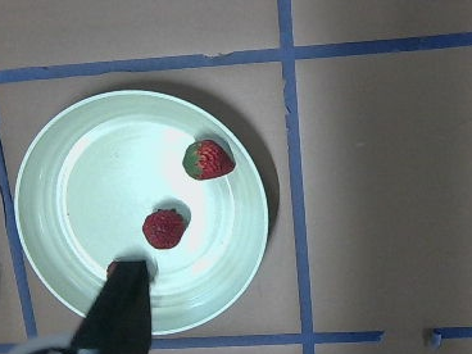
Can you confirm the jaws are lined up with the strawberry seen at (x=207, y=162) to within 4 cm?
No
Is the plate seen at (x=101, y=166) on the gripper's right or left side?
Left
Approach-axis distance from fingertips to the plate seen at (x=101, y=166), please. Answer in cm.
Around 30.4 cm
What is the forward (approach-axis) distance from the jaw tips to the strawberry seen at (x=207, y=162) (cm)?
Around 27.6 cm
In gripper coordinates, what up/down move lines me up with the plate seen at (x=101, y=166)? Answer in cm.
5.3 cm down
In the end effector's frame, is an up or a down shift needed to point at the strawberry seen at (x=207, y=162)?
Down
